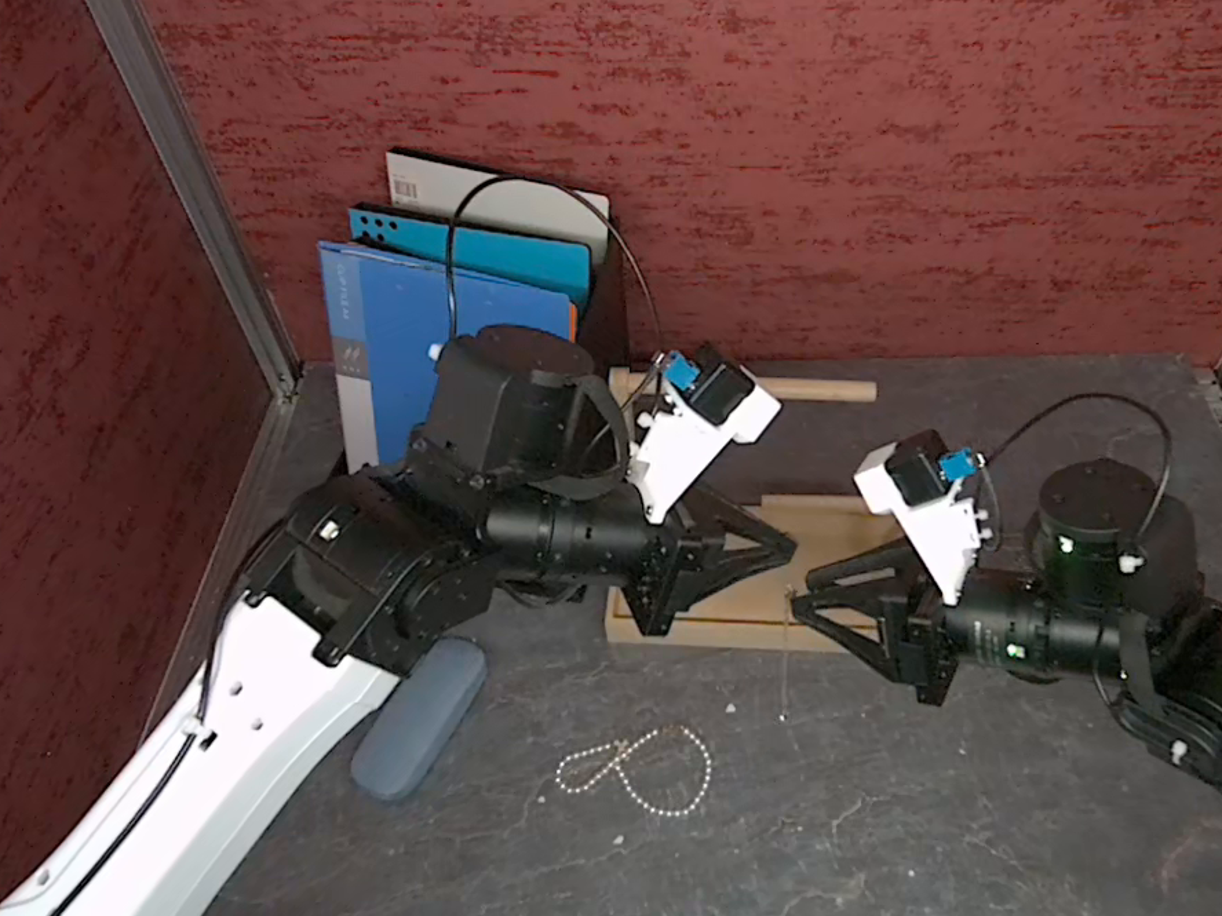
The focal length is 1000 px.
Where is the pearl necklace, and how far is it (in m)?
(668, 773), 0.912 m
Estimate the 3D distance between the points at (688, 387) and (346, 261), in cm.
52.4
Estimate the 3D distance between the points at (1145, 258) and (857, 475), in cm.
75.8
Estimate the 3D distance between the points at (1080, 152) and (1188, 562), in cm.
67.1
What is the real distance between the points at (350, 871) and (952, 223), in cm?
87.6
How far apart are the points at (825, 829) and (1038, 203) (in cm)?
68.6
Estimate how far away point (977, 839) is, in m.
0.877
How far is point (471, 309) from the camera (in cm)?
88.5
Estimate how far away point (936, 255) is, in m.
1.131
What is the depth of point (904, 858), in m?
0.864
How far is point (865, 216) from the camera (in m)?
1.093
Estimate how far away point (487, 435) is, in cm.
44.5
